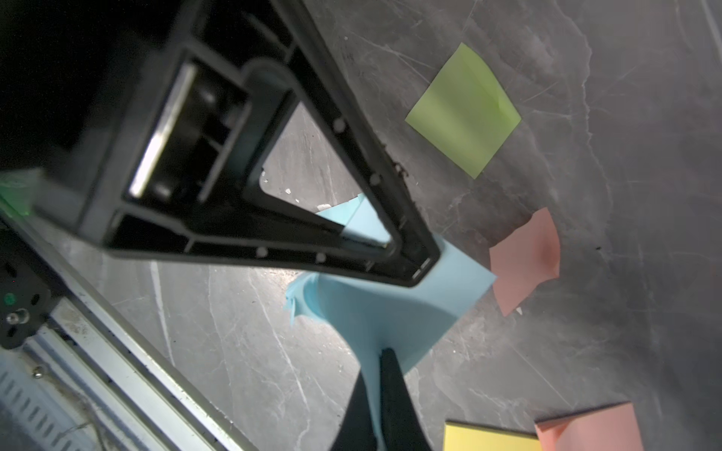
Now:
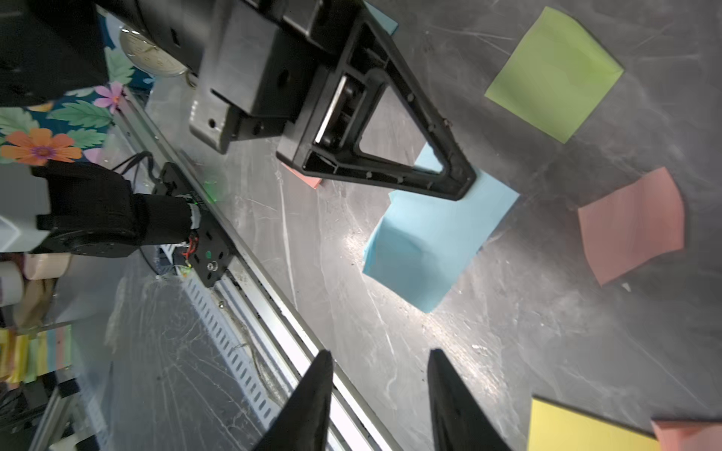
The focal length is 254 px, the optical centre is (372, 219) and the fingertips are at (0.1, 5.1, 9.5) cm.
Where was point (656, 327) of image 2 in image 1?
[539, 344]
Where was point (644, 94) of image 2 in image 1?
[534, 142]
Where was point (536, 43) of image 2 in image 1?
[453, 77]
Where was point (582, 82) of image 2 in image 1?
[489, 123]
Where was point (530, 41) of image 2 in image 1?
[448, 73]
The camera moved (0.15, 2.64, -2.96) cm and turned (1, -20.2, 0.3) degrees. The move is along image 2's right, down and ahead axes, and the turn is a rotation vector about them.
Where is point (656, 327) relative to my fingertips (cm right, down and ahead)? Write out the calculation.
Match in image 1: (539, 344)
Lens distortion: small
Without the rotation = (539, 344) rotated by (-1, 20.2, -0.3) degrees = (720, 401)
Parallax in y = 401 - 327 = 74 px
Pixels from centre = 401 - 219 = 182 px
Depth = (focal length * move down - pixels from centre * move ahead) / parallax = (254 * 2.64 - 182 * (-2.96)) / 74 = (670.56 - (-538.72)) / 74 = 1209.28 / 74 = 16.3 cm
Right of the camera: about 18.4 cm
Down from the camera: about 6.6 cm
Offset = (right, down, depth) - fingertips = (18.4, 6.6, 16.3) - (0.1, 5.1, 9.5) = (18.3, 1.5, 6.8) cm
Would closing now pinch that exact spot? no
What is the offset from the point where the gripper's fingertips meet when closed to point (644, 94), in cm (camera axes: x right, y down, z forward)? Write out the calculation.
Match in image 1: (534, 142)
Lens distortion: small
Without the rotation = (534, 142) rotated by (-1, 20.2, -0.3) degrees = (703, 116)
Parallax in x = 703 - 644 = 59 px
Pixels from centre = 703 - 372 = 331 px
Depth = (focal length * move right - pixels from centre * move ahead) / parallax = (254 * 0.15 - 331 * (-2.96)) / 59 = (38.1 - (-979.76)) / 59 = 1017.86 / 59 = 17.3 cm
Right of the camera: about 18.7 cm
Down from the camera: about -8.1 cm
Offset = (right, down, depth) - fingertips = (18.7, -8.1, 17.3) - (0.1, 5.1, 9.5) = (18.6, -13.2, 7.8) cm
Would closing now pinch that exact spot? no
